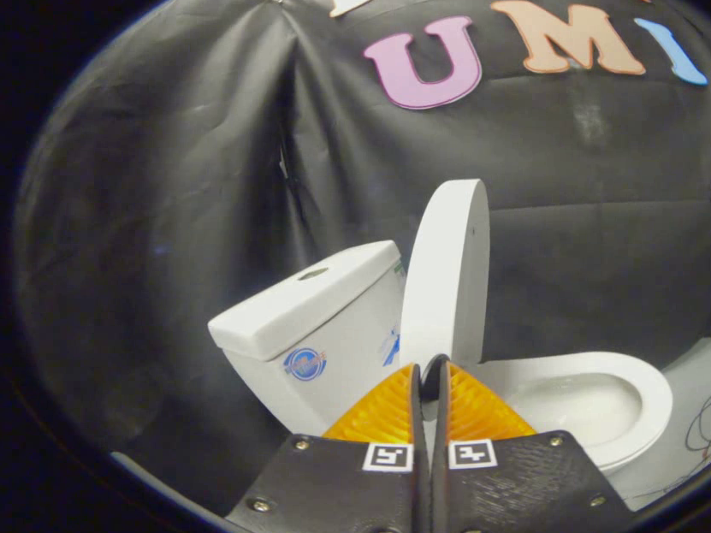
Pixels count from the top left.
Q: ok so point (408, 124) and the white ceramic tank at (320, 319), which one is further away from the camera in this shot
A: Point (408, 124).
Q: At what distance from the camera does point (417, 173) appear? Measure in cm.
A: Approx. 68.2 centimeters.
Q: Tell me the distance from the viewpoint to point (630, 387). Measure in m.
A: Approx. 0.261 meters.
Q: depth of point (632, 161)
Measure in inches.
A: Approx. 14.2 inches.
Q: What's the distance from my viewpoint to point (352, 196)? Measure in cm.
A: Approx. 76.5 centimeters.
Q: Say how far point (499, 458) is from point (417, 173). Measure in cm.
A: Approx. 72.4 centimeters.
